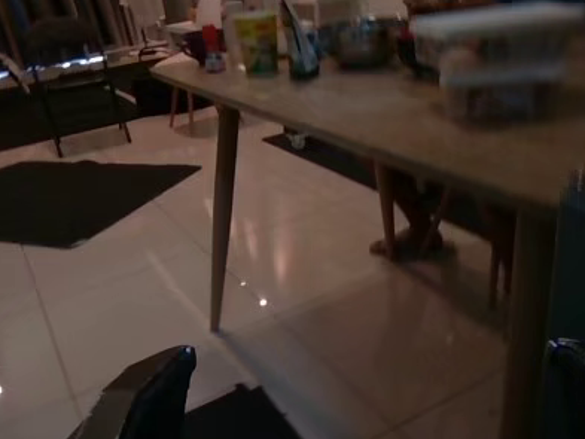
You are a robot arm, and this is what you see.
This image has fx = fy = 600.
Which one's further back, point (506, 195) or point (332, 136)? point (332, 136)
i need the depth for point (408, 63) 1010 mm
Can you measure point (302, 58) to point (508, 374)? 649 mm
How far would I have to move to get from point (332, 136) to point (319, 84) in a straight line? 265 mm
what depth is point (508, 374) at 676 mm
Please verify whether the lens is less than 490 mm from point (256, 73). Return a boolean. false
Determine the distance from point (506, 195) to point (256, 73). 720 mm
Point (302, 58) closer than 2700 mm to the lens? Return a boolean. true
